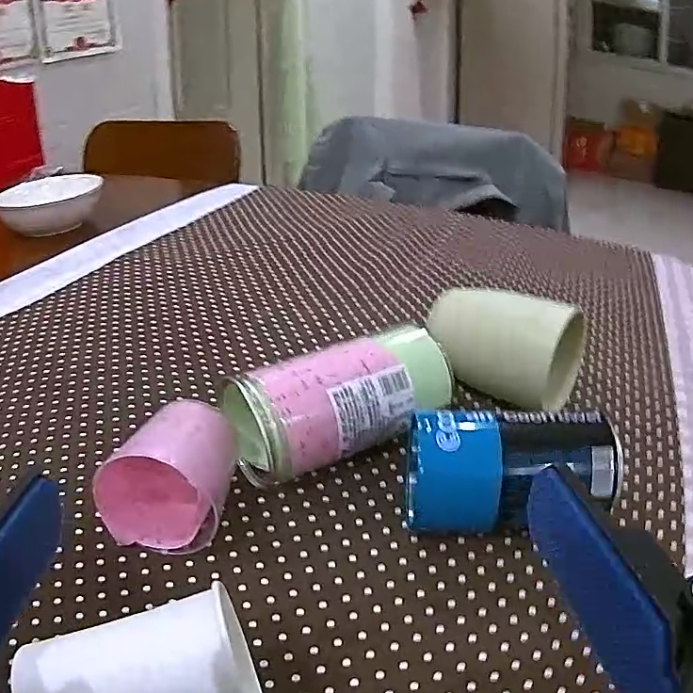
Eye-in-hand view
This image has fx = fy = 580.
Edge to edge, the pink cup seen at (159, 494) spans 6.1 centimetres.
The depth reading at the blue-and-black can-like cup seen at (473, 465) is 25.8 centimetres.
